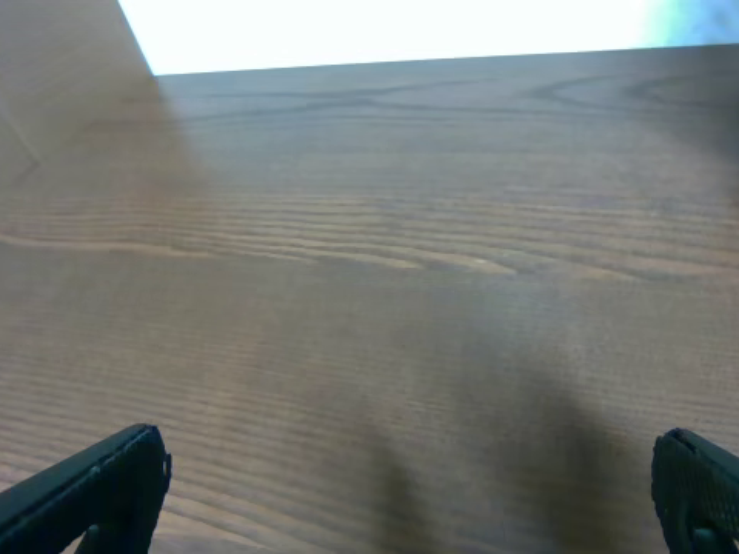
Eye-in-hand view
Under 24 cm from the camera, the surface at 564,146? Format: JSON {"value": false}
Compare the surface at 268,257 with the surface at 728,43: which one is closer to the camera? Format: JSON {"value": "surface at 268,257"}
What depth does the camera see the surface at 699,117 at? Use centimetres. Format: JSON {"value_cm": 39.9}
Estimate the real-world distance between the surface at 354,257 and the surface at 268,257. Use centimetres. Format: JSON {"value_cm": 6.6}
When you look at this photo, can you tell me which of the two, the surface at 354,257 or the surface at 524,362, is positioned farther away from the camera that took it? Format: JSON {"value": "surface at 354,257"}
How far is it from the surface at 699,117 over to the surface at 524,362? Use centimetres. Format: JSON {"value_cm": 29.9}
